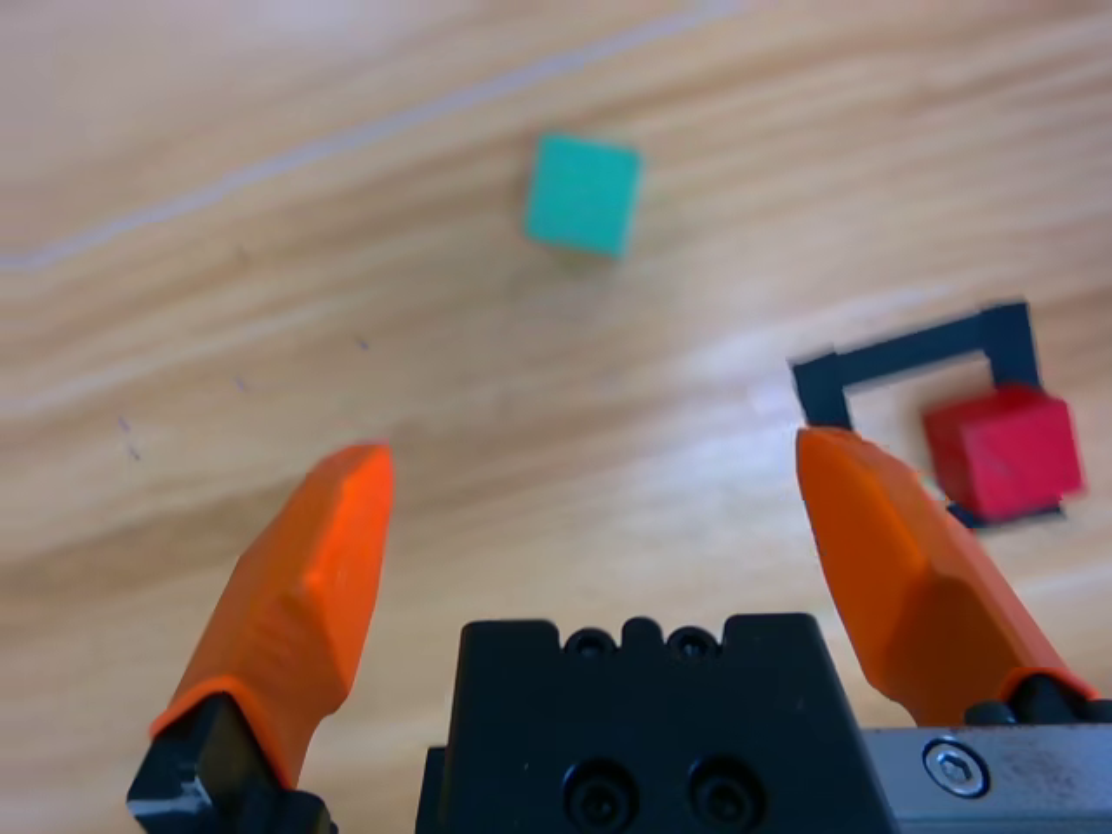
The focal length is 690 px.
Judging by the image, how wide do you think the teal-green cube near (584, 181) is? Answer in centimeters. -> 4.1 cm.
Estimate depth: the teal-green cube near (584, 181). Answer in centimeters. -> 26.4 cm.
